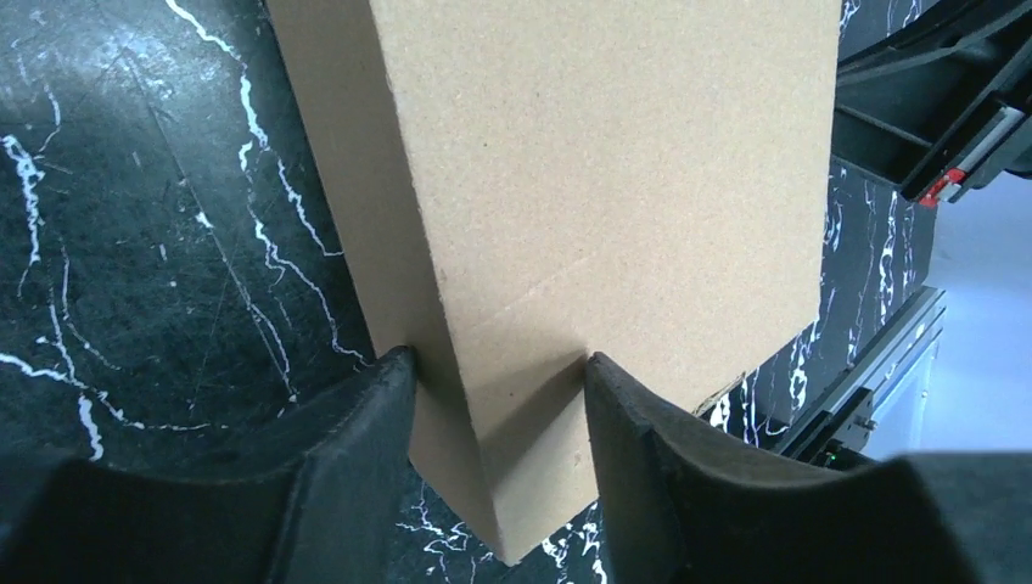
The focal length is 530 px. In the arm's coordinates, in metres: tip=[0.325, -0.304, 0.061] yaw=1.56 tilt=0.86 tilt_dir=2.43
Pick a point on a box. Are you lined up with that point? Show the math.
Box: at (571, 146)
Where the gripper would land if lowered vertically: (498, 359)
Offset right in the image ≈ 0.008 m
Offset up in the image ≈ 0.058 m
Image right, in the arm's axes = (cos(yaw), sin(yaw)) = (cos(1.56), sin(1.56)) = (0.011, 1.000)
Image up, in the arm's axes = (-sin(yaw), cos(yaw)) = (-1.000, 0.011)
Move = offset right × image right + offset up × image up = 0.008 × (0.011, 1.000) + 0.058 × (-1.000, 0.011) = (-0.058, 0.009) m
Target = tip + move = (0.325, -0.304) + (-0.058, 0.009) = (0.267, -0.295) m
Distance to move = √((-0.058)² + 0.009²) = 0.059 m
Lined up (within 0.02 m)? 0.059 ≥ 0.02, so no
